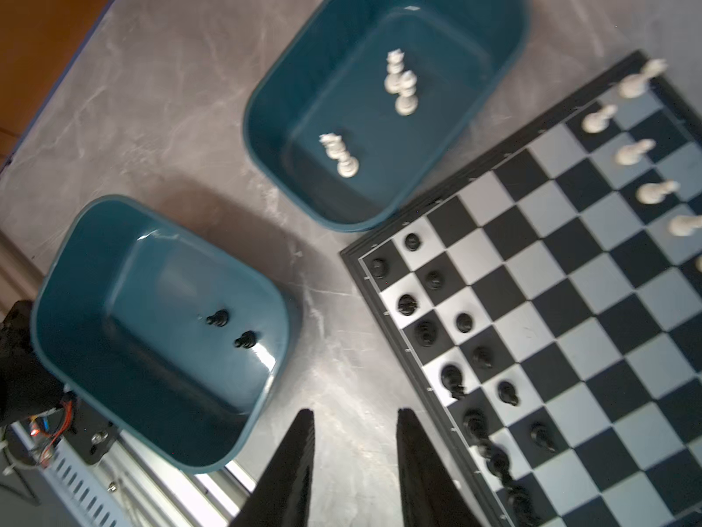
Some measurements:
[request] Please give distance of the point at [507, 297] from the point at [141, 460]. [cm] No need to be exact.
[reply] 41 centimetres or so.
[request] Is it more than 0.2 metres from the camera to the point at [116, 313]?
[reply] Yep.
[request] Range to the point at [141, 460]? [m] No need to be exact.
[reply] 0.33 metres or so.
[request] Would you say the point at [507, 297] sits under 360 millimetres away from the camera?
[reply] Yep.
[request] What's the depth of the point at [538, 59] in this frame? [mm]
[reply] Maybe 286 millimetres.
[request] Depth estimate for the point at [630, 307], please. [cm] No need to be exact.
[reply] That's 24 centimetres.
